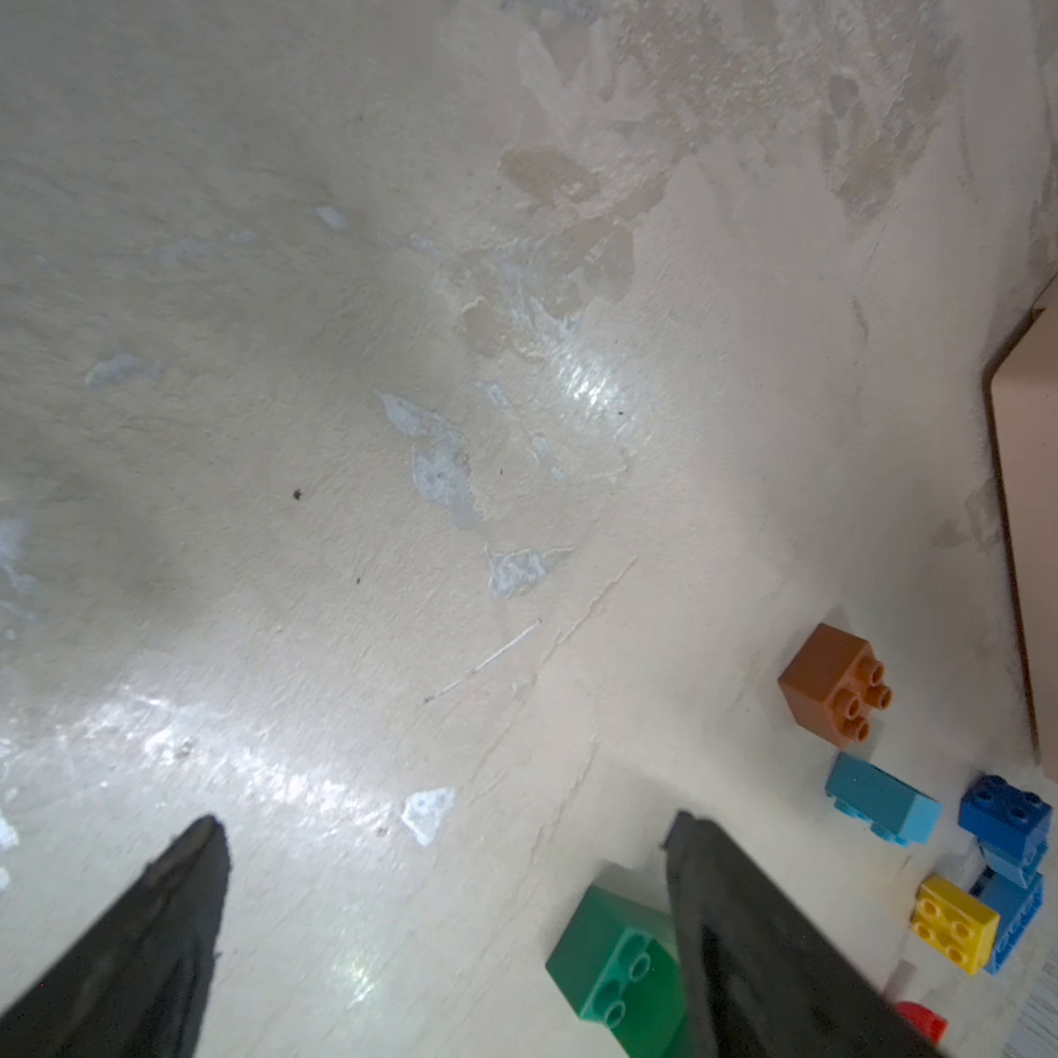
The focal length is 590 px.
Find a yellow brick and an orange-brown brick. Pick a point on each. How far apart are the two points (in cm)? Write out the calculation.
Yellow brick: pixel (953, 920), depth ≈ 33.7 cm
Orange-brown brick: pixel (835, 690), depth ≈ 22.1 cm
Difference across the image ≈ 20.9 cm
Depth difference = 33.7 − 22.1 = 11.6 cm
Distance = √(difference across the image² + depth difference²) = √(20.9² + 11.6²) = 23.9 cm
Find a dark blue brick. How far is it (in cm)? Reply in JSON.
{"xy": [1004, 812], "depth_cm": 34.1}
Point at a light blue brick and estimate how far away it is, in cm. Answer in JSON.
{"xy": [882, 812], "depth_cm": 25.2}
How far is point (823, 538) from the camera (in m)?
0.227
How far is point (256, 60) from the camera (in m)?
0.109
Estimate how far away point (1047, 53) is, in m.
0.234
